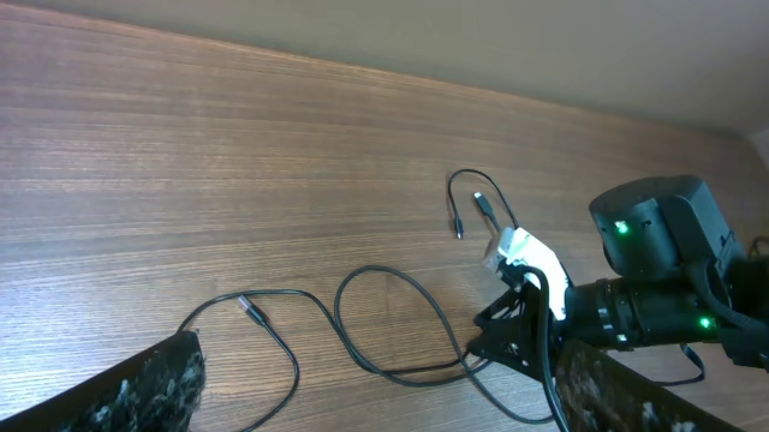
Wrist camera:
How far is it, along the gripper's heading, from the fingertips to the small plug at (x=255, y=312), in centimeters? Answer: 20.2 cm
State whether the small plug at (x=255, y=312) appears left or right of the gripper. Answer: left
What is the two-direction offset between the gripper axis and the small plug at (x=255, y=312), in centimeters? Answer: left: 11.5 cm / down: 15.6 cm
